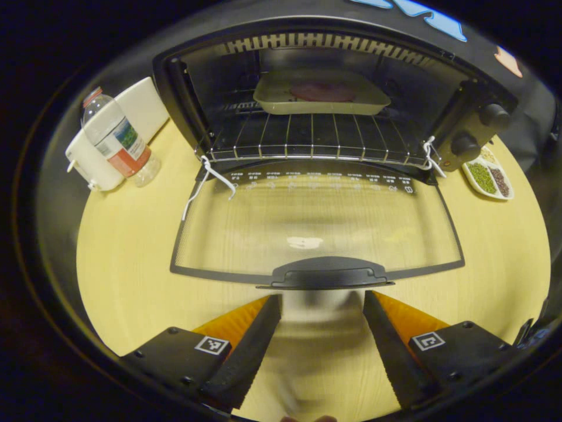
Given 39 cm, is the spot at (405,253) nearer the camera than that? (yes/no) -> yes
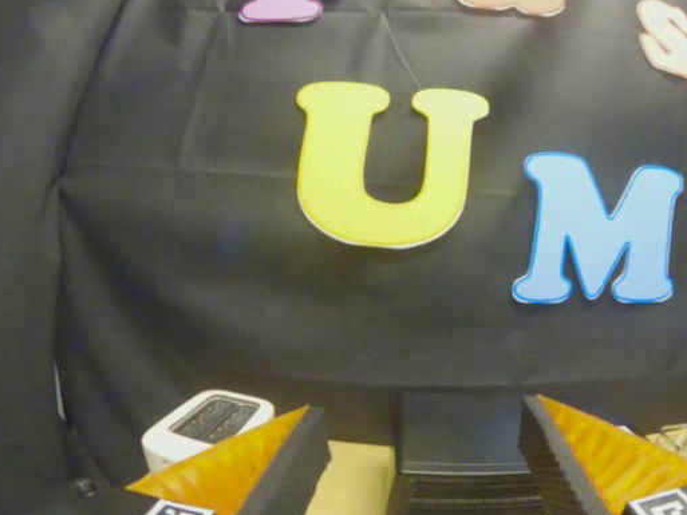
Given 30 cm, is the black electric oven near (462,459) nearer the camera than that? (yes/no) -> no
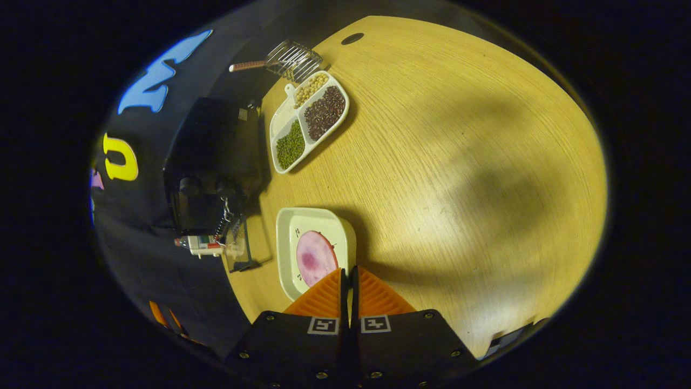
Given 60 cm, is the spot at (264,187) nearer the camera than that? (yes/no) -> yes
